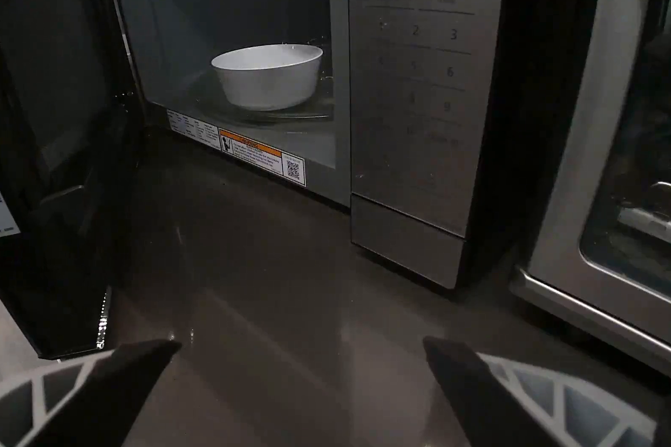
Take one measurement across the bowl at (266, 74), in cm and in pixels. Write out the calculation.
True size: about 10.1 cm
Edges: (219, 82), (319, 74)
Size in the image = sqrt((319 - 219)^2 + (82 - 74)^2) = 100 px
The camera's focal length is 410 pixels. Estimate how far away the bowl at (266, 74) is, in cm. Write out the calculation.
Depth = focal length * true size / size in the image = 410 * 10.1 / 100 = 41.4 cm
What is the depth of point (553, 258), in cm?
19.5
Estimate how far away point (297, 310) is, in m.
0.277
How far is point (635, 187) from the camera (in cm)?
15.7
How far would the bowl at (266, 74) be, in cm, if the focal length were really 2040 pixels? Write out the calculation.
Depth = focal length * true size / size in the image = 2040 * 10.1 / 100 = 206.0 cm
